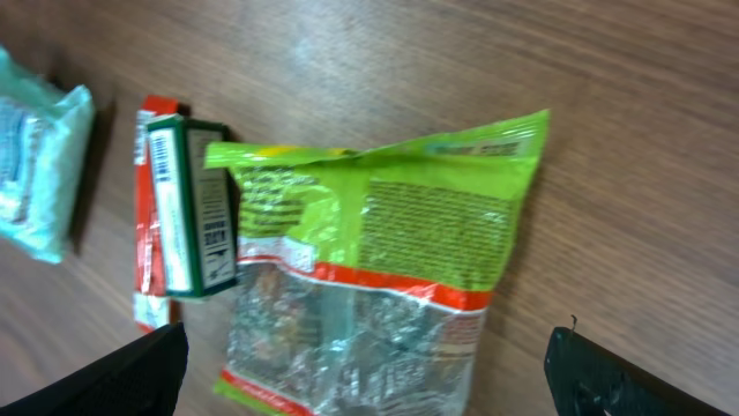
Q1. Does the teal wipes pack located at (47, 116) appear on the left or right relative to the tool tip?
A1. left

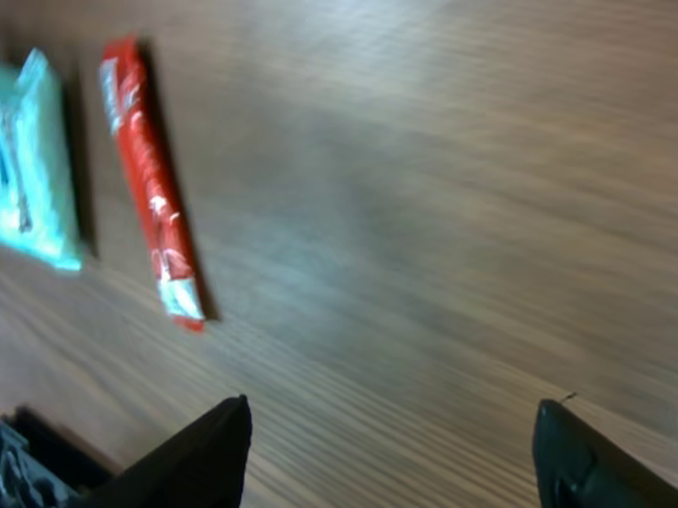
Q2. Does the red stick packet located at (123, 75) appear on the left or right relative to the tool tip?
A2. left

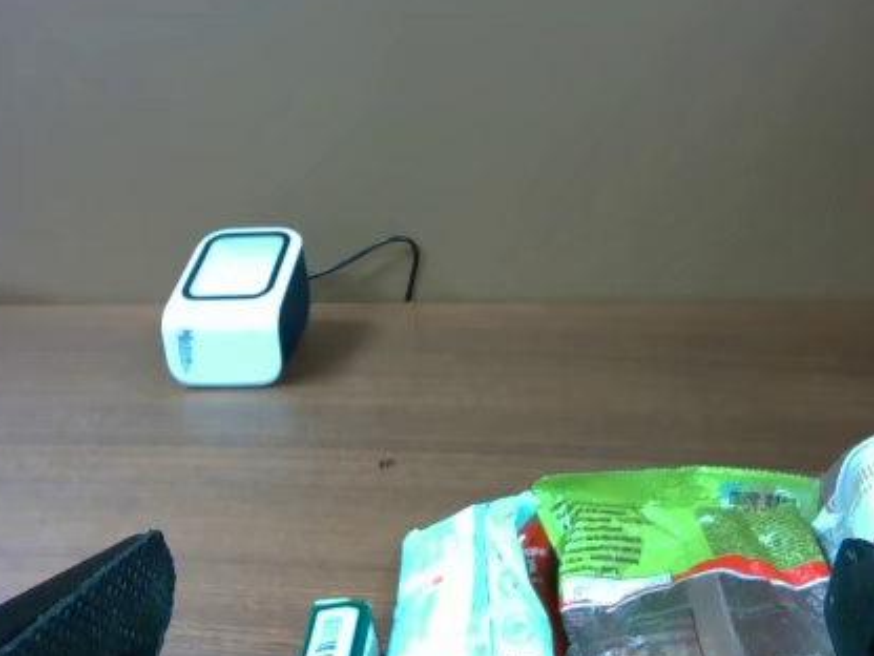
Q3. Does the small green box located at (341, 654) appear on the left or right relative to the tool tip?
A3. left

